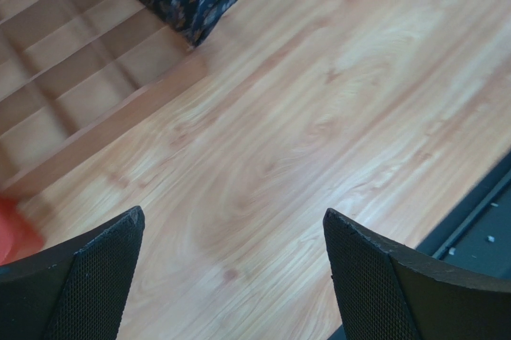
<question>is the patterned fabric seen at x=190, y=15 more right than the gripper fingers</question>
<answer>no</answer>
<question>How far in front of the tool tip does the patterned fabric sit along the tool axis, ignoring sideways offset (centimetres)? Number only.</question>
<answer>16.8</answer>
